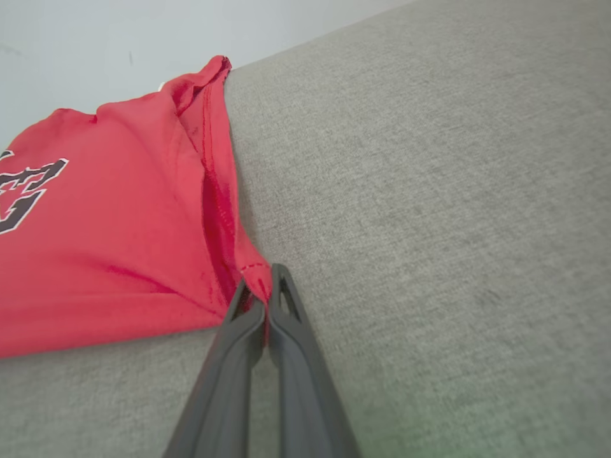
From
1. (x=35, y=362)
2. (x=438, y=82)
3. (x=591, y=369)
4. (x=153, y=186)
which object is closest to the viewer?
(x=591, y=369)

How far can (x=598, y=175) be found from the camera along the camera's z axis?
0.118 meters

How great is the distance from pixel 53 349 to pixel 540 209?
7.28 inches

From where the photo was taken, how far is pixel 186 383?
93mm

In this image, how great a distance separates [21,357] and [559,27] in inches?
12.87

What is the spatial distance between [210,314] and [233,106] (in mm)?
159

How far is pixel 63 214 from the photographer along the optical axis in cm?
15.4

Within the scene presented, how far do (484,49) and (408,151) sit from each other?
4.13 inches

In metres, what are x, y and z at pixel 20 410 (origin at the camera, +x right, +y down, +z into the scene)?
(-0.104, 0.067, 0.096)

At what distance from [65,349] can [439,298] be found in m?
0.137

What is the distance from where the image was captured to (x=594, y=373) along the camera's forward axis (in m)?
0.078

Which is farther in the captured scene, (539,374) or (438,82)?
(438,82)

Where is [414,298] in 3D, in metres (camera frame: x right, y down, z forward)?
(0.033, 0.022, 0.098)

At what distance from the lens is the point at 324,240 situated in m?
0.119

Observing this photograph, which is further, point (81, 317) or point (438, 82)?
point (438, 82)

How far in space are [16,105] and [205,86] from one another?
1.572 ft

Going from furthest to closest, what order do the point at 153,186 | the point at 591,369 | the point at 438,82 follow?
the point at 438,82
the point at 153,186
the point at 591,369

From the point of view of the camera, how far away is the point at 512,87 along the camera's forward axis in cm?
16.2

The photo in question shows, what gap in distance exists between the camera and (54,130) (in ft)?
0.776

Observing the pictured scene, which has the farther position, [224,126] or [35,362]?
[224,126]

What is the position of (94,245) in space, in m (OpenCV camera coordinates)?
(-0.096, 0.007, 0.132)

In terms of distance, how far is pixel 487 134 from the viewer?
0.142m

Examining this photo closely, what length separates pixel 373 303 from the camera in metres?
0.099
